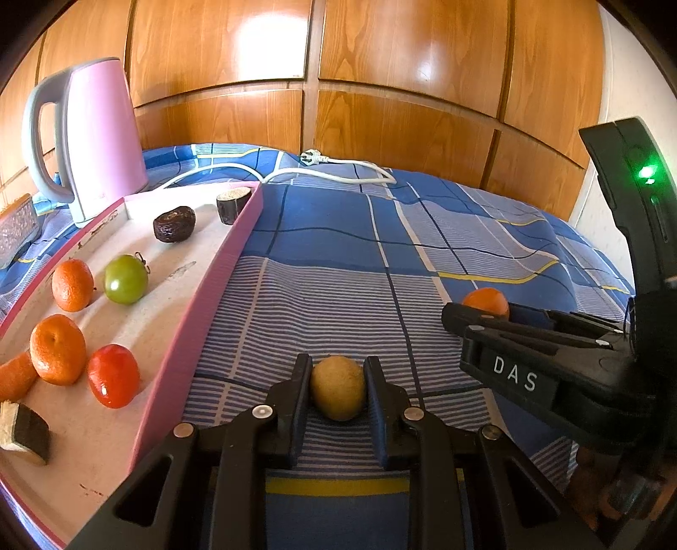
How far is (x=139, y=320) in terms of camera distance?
5.01 inches

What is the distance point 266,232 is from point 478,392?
209mm

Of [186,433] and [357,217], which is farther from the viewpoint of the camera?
[357,217]

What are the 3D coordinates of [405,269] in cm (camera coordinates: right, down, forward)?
(5.7, -2.0, 20.7)

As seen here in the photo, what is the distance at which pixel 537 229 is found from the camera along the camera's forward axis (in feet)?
1.081

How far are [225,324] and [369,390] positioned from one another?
90mm

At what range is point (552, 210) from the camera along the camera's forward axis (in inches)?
19.85

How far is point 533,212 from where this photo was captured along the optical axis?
386mm

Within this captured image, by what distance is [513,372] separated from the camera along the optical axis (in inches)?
2.65

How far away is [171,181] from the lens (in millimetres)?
307

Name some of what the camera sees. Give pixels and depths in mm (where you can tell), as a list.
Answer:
- pink kettle (97, 140)
- dark wrinkled fruit (174, 223): 183 mm
- pink tray (203, 313): 119 mm
- small brownish-yellow fruit (337, 394): 98 mm
- red tomato (112, 375)
- white cable (340, 178)

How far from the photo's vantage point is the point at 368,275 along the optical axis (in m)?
0.194

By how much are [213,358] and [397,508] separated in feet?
0.364

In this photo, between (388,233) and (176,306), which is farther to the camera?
(388,233)

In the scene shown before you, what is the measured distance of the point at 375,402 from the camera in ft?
0.280

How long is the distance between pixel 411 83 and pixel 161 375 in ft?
1.724

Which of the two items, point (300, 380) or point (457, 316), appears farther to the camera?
point (457, 316)

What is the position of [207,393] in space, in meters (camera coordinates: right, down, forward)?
(-0.060, 0.046, 0.104)
